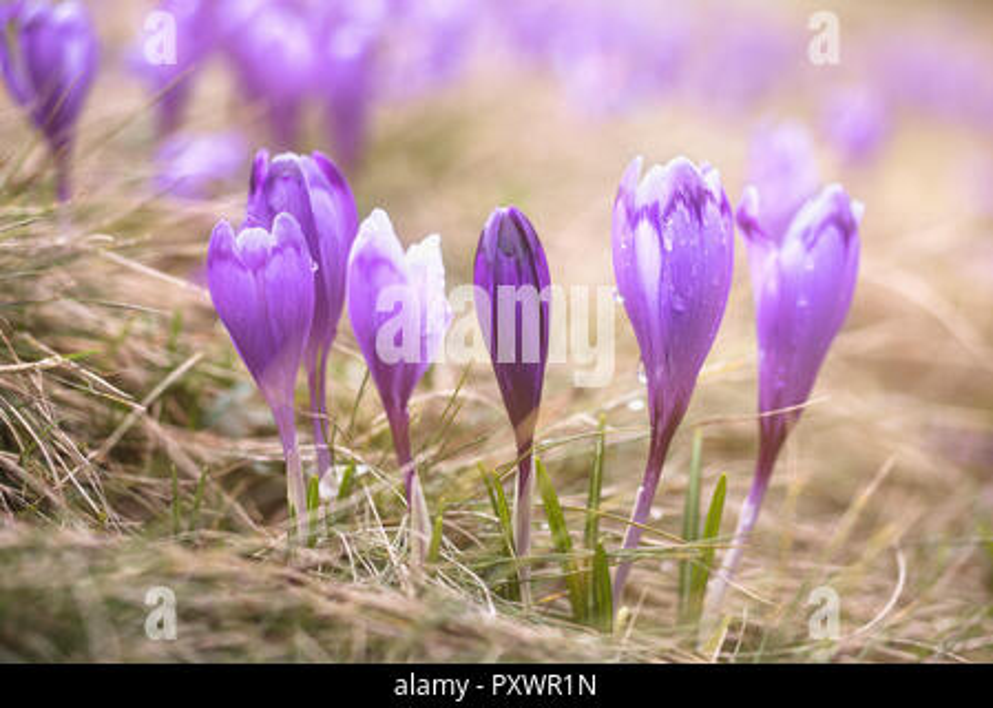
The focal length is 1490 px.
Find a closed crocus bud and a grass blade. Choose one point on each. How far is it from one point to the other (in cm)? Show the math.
Closed crocus bud: pixel (671, 295), depth ~ 32.0 cm
Grass blade: pixel (562, 543), depth ~ 34.7 cm
Gap in the image plane ~ 6.1 cm
Depth gap = 34.7 - 32.0 = 2.7 cm
Distance = sqrt(gap in the image plane**2 + depth gap**2) = sqrt(6.1**2 + 2.7**2) = 6.7 cm
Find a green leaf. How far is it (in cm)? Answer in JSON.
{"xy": [691, 523], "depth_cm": 38.0}
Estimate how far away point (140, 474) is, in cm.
38.2
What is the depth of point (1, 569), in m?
0.30
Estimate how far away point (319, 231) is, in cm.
33.3
